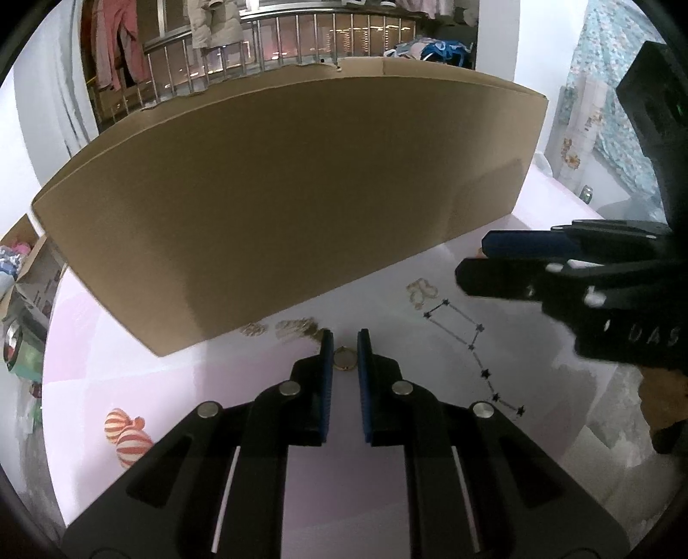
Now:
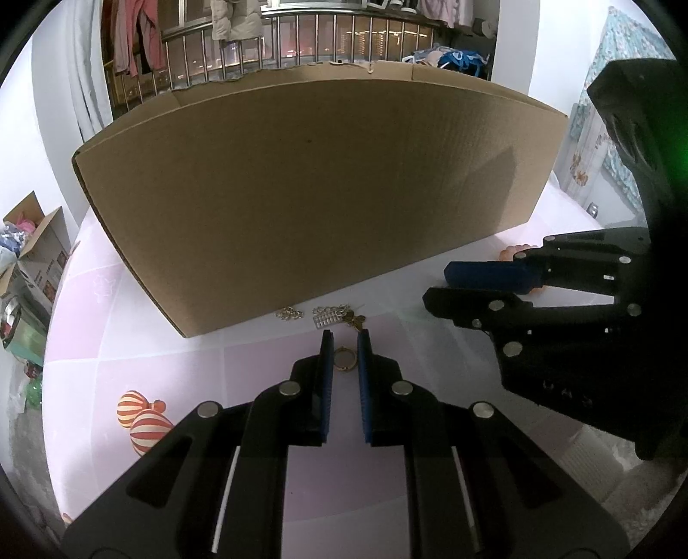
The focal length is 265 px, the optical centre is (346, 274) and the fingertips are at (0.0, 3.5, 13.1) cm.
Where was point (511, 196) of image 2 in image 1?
[496, 184]
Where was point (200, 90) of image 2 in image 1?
[167, 108]
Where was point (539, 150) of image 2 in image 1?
[521, 135]
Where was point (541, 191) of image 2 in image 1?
[525, 177]
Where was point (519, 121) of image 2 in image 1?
[499, 107]
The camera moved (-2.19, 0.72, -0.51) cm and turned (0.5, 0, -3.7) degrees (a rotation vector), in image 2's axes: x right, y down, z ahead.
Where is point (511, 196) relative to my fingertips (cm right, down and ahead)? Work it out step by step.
Same point in image 1: (496, 184)
Lens distortion: too large to triangulate
Estimated depth ≈ 16.3 cm
Right of the camera ≈ 12.3 cm
Down from the camera ≈ -5.8 cm
Offset = (right, down, depth) - fingertips = (12.3, -5.8, 16.3) - (0.0, 3.5, 13.1) = (12.3, -9.3, 3.2) cm
If I closed now, would that point be between the fingertips? no
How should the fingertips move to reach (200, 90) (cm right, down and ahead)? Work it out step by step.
Same point in image 1: (167, 108)
Lens distortion: too large to triangulate
Estimated depth ≈ 18.7 cm
Right of the camera ≈ -14.7 cm
Down from the camera ≈ -18.4 cm
Offset = (right, down, depth) - fingertips = (-14.7, -18.4, 18.7) - (0.0, 3.5, 13.1) = (-14.7, -21.9, 5.6) cm
If I closed now, would that point be between the fingertips? no
